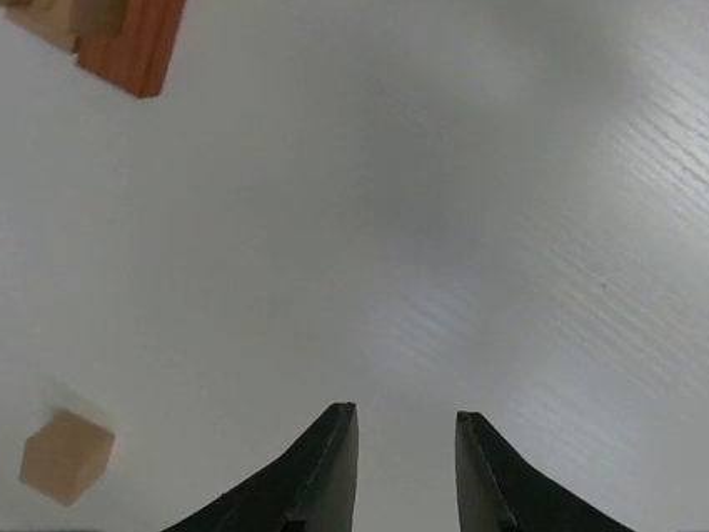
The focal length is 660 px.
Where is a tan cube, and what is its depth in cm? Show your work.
Pixel: (69, 452)
Endpoints: (46, 493), (83, 419)
Span in pixels = √((83 - 46)² + (493 - 419)²) = 83 px
Real span ≈ 4.0 cm
Depth = focal length · real span / span in pixels = 660 · 4.0 / 83 = 31.8 cm
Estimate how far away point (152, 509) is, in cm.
36.0
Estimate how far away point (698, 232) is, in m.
0.24
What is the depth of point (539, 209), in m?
0.25
